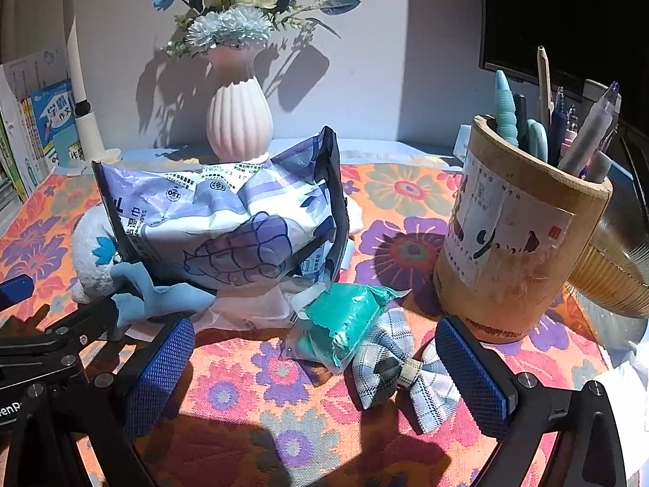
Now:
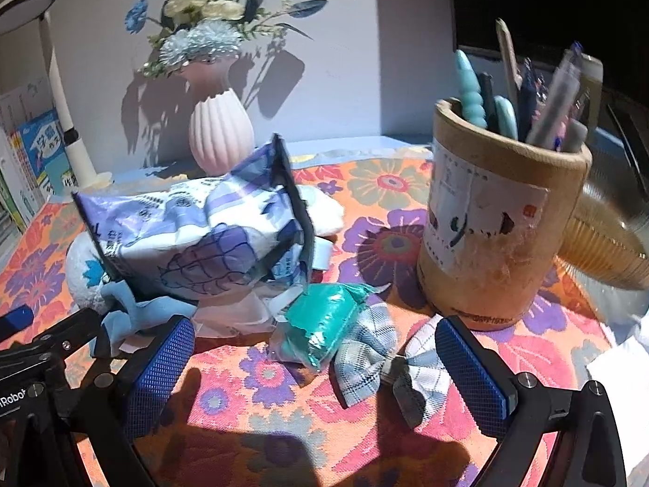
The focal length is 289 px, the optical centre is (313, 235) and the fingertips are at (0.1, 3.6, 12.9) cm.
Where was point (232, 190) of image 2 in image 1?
[274, 179]
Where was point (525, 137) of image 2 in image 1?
[557, 163]
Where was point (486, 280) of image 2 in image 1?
[504, 294]
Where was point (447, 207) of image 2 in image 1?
[476, 220]
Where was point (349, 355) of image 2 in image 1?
[368, 357]
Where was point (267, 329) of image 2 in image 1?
[285, 325]
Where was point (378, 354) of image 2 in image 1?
[396, 357]
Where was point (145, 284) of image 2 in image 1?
[161, 269]
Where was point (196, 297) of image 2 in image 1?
[215, 287]
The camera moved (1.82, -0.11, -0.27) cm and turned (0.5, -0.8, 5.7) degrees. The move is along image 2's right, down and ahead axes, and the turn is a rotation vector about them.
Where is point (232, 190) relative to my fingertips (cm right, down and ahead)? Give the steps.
Match in image 1: (274, 179)
Lens distortion: small
Corrected for the turn = (274, 179) rotated by (-0.5, 0.8, -5.7) degrees = (273, 186)
Parallax in x = 273 − 232 = 41 px
Pixels from centre = 273 − 313 = -40 px
Depth = (focal length × move right − pixels from centre × move ahead) / parallax = (289 × 1.82 − (-40) × (-0.27)) / 41 = (525.98 − 10.8) / 41 = 515.18 / 41 = 12.6 cm
Right of the camera ≈ -3.6 cm
Down from the camera ≈ -2.1 cm
From the fingertips = (right, down, depth) − fingertips = (-3.6, -2.1, 12.6) − (0.1, 3.6, 12.9) = (-3.7, -5.7, -0.3) cm
Is that point where the fingertips would close? no
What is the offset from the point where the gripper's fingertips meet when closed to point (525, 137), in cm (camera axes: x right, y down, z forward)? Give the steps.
Match in image 1: (557, 163)
Lens distortion: too large to triangulate
Depth by eye ≈ 11.3 cm
Right of the camera ≈ 11.0 cm
Down from the camera ≈ -5.1 cm
From the fingertips = (right, down, depth) − fingertips = (11.0, -5.1, 11.3) − (0.1, 3.6, 12.9) = (10.9, -8.7, -1.6) cm
Is that point where the fingertips would close? no
